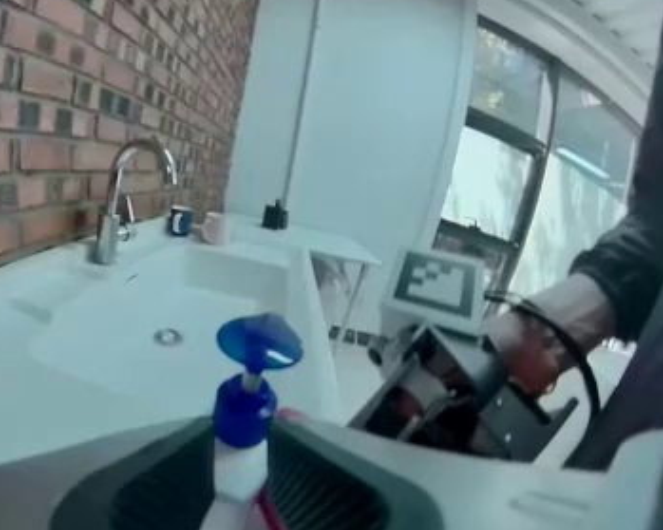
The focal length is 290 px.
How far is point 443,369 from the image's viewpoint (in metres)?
0.172

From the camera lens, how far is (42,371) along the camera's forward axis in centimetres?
19.2

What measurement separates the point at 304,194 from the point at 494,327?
5.882 feet

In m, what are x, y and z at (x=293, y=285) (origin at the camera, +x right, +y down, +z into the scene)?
(-0.089, 0.050, 0.693)

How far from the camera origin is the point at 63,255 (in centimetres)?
36.4

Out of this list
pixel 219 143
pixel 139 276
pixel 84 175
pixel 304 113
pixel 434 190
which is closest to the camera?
pixel 84 175

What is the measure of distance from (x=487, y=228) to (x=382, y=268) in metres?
1.166

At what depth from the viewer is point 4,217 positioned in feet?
0.772

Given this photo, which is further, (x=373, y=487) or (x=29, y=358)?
(x=29, y=358)

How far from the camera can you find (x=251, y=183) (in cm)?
181.3

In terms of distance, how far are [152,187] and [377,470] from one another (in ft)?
2.980

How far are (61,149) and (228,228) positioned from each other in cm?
56.8

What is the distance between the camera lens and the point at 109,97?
0.428 meters

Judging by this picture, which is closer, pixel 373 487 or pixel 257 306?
pixel 373 487

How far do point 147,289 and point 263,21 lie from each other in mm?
1938

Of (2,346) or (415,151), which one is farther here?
(415,151)

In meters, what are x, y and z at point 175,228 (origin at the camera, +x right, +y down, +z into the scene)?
(-0.484, -0.124, 0.814)

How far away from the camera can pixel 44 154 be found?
0.294m

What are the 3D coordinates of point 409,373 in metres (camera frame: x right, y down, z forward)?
(0.051, 0.066, 0.179)

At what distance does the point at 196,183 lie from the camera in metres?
1.158

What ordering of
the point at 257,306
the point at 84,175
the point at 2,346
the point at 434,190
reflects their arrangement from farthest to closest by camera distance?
the point at 434,190, the point at 257,306, the point at 84,175, the point at 2,346

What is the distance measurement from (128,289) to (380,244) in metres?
1.749

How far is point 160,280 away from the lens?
61.1 cm
